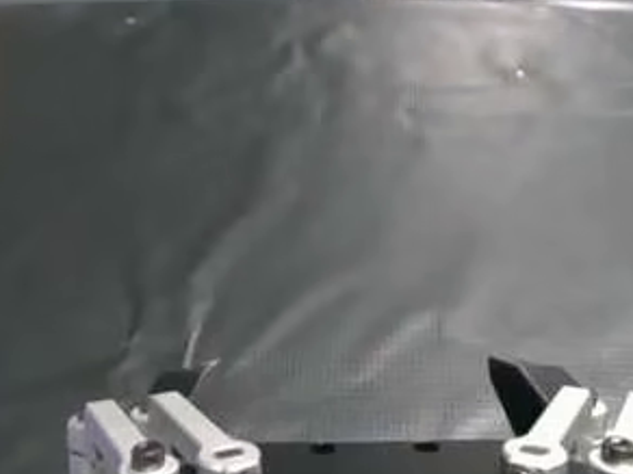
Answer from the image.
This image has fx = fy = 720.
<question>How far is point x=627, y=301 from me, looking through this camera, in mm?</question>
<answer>298 mm</answer>
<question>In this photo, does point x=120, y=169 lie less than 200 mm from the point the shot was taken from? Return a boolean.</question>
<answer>false</answer>
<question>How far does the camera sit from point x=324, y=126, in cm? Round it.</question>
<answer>41 cm</answer>
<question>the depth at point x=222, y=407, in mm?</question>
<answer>277 mm</answer>
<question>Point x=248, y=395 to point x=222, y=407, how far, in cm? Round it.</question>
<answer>1 cm</answer>
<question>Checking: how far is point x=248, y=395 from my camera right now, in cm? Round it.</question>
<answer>28 cm</answer>
